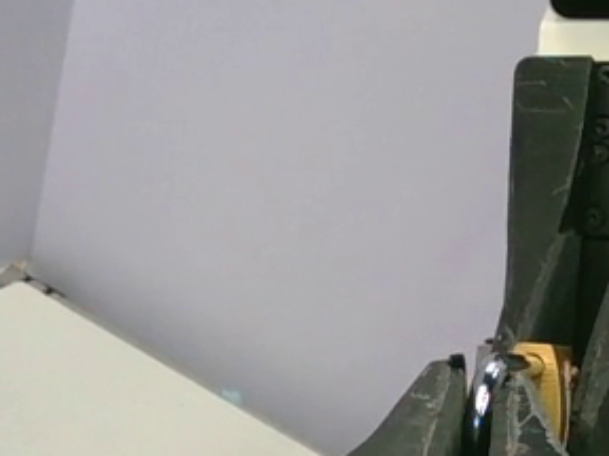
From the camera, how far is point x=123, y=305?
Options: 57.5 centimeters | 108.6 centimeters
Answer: 108.6 centimeters
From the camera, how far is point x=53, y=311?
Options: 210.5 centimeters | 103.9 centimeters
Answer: 103.9 centimeters
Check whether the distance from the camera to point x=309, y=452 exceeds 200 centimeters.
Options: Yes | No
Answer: No
